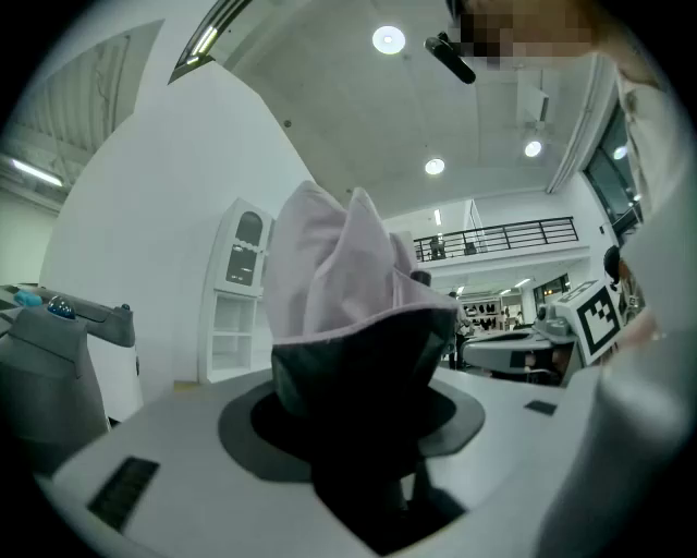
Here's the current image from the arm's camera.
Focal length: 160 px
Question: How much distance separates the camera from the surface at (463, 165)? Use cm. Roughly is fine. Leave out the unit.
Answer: 342

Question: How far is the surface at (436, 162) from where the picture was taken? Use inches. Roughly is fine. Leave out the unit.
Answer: 122

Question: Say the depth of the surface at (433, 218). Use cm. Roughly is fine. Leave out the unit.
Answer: 501

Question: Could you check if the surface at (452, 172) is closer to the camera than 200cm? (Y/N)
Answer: N

